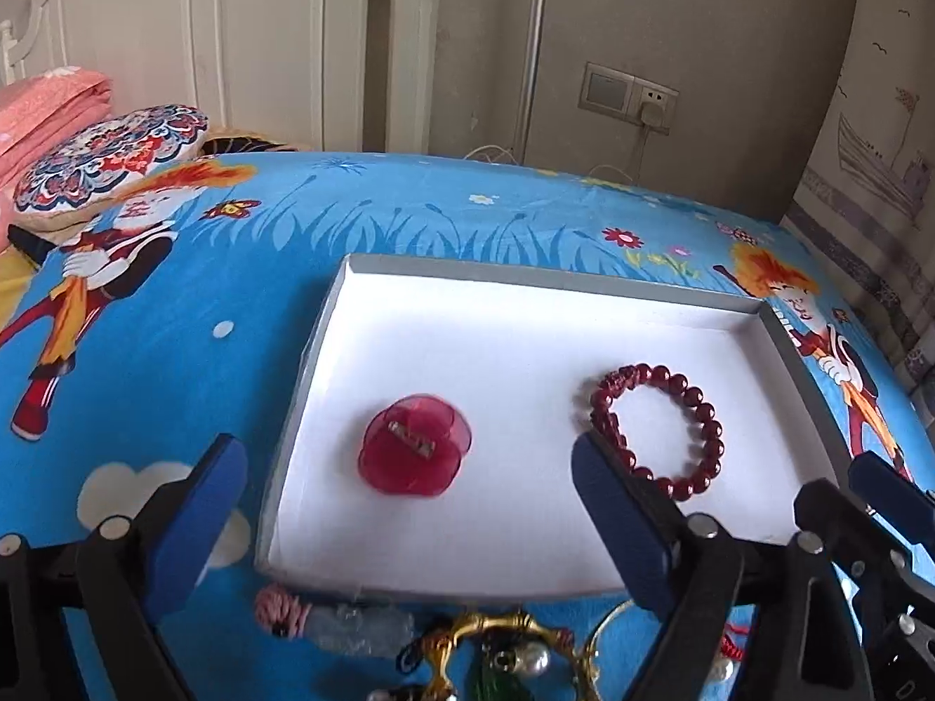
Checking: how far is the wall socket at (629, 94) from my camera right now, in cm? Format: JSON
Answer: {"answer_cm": 59.9}
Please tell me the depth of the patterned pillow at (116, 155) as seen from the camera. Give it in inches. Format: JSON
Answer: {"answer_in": 18.8}
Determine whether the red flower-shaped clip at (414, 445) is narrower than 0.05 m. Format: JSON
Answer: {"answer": true}
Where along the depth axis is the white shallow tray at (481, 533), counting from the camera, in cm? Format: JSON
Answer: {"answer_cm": 15.2}
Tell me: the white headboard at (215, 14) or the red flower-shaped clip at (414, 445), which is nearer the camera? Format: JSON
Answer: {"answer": "red flower-shaped clip"}
